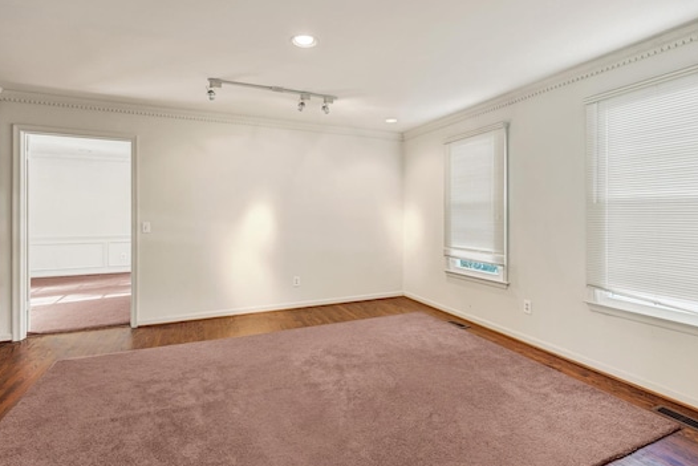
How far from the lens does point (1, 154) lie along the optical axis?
367 centimetres

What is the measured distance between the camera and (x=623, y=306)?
9.31 feet

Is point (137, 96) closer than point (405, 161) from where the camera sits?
Yes

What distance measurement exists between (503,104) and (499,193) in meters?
0.93

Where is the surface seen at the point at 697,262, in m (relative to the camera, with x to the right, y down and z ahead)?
(2.25, 0.18, 2.37)

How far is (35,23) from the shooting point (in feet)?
7.64

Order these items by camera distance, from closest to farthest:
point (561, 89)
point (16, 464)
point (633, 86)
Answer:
point (16, 464)
point (633, 86)
point (561, 89)

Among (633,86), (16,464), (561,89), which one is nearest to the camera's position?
(16,464)

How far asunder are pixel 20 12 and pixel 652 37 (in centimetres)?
412

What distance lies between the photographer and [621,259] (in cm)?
280

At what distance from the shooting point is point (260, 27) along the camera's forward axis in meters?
2.38

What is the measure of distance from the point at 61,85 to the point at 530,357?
498cm

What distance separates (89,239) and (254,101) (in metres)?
5.97

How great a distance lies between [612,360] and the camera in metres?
2.91

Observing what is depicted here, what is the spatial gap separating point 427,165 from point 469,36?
102 inches

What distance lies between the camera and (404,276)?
568 cm

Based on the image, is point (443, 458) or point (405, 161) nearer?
point (443, 458)

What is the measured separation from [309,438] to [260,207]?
3.17 metres

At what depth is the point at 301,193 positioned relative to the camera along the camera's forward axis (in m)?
4.97

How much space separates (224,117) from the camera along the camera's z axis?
449cm

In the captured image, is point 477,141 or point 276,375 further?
point 477,141

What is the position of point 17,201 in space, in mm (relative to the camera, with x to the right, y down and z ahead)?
(-3312, -326, 3749)

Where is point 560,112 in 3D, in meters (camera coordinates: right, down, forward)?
(1.89, -1.08, 3.23)
